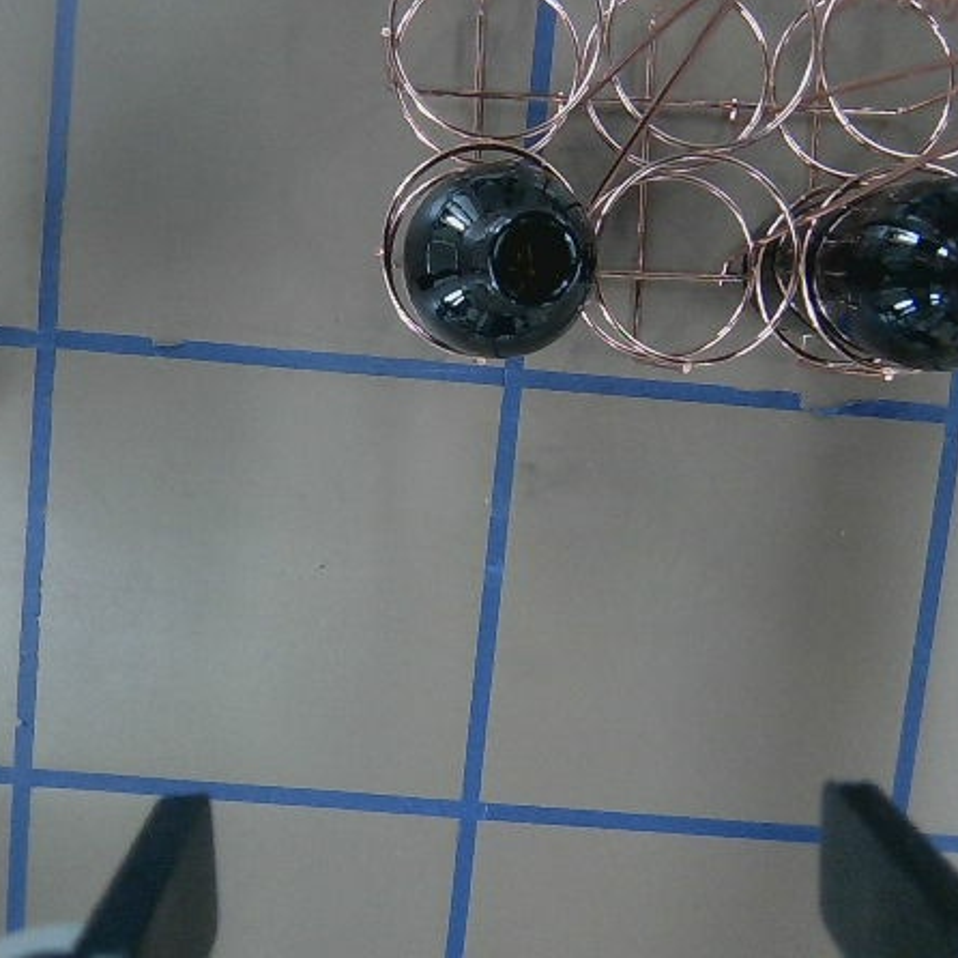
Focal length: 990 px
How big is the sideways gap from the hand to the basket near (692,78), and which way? Best guess: 4.7 in right.
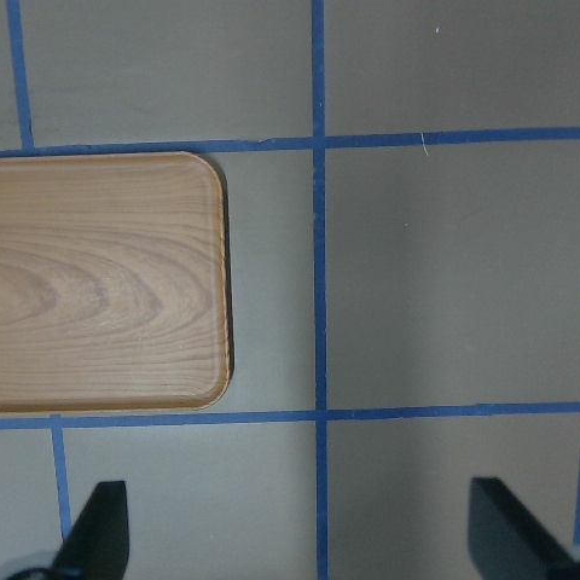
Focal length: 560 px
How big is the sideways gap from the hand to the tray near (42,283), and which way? Best guess: 7.6 in left.
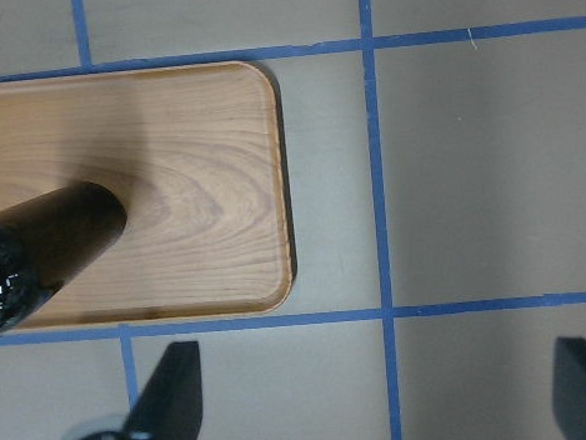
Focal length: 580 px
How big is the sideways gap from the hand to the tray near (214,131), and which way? Best guess: 4.4 in left.
